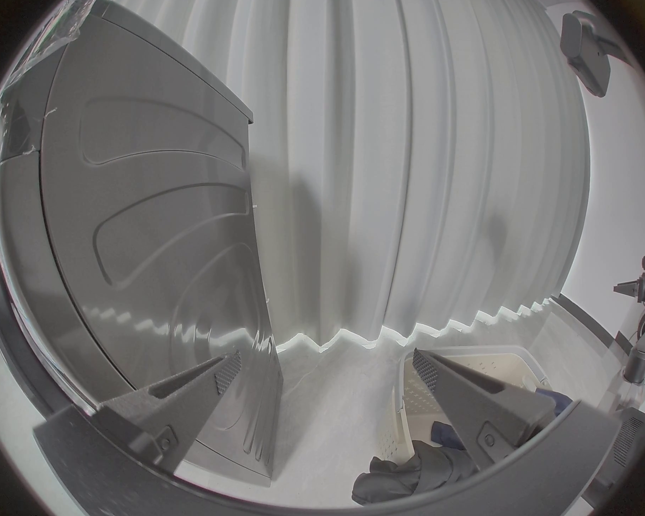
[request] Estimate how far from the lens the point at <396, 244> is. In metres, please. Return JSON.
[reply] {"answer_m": 0.606}
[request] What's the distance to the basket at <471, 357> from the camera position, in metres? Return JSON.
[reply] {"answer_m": 0.334}
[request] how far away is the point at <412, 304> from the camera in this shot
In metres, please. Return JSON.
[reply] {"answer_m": 0.728}
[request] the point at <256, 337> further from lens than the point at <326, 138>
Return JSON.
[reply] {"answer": false}
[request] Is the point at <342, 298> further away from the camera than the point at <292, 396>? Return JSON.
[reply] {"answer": true}
